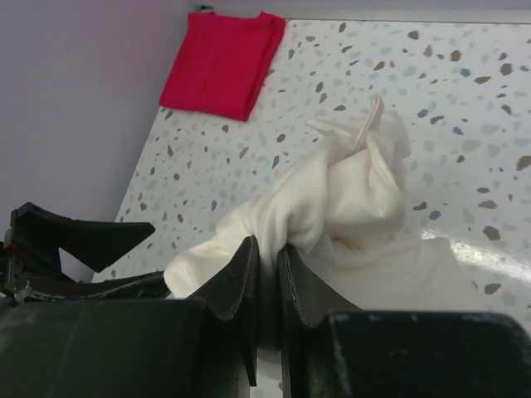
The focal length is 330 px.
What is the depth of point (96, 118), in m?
0.68
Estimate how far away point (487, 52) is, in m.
0.47
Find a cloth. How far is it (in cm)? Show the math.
Pixel: (221, 64)
Opposite edges: (206, 112), (238, 18)
Apparent size = √((238 - 206)² + (112 - 18)²) = 99 px
Actual size ≈ 20.5 cm
Distance from the camera = focal length · actual size / apparent size = 330 · 20.5 / 99 = 68.3 cm
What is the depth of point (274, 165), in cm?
58.9
